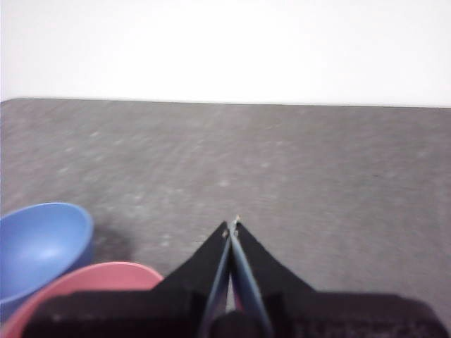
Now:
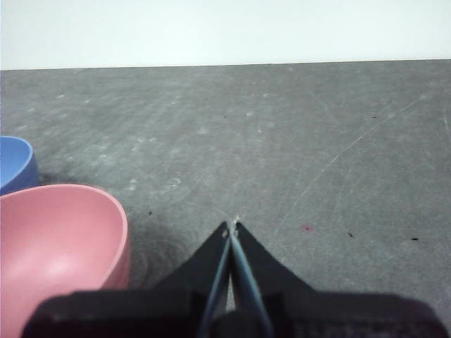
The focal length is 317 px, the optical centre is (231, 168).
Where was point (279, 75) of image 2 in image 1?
[292, 119]
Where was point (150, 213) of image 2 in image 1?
hidden
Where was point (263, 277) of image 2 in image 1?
on the gripper
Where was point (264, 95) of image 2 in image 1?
[279, 143]
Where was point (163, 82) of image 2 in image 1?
[186, 122]
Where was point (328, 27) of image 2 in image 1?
[339, 73]
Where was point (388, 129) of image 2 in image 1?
[389, 190]
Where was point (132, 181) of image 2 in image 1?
[165, 236]
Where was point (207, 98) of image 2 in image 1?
[227, 143]
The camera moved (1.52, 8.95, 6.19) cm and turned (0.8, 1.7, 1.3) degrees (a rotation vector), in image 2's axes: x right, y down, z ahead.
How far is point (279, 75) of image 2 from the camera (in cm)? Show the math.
Match in image 1: (292, 119)
Lens distortion: small
With the camera's turn undone = (292, 119) rotated by (-0.8, -1.7, -1.3) degrees = (281, 123)
Parallax in y = 123 − 75 = 48 px
Pixels from centre = 123 − 168 = -45 px
Depth = (focal length × move down − pixels from centre × move ahead) / parallax = (317 × 8.95 − (-45) × 6.19) / 48 = (2837.15 − (-278.55)) / 48 = 3115.7 / 48 = 64.9 cm
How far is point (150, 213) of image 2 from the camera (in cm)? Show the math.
Match in image 1: hidden, so can't triangulate
Depth by eye ≈ 33.2 cm
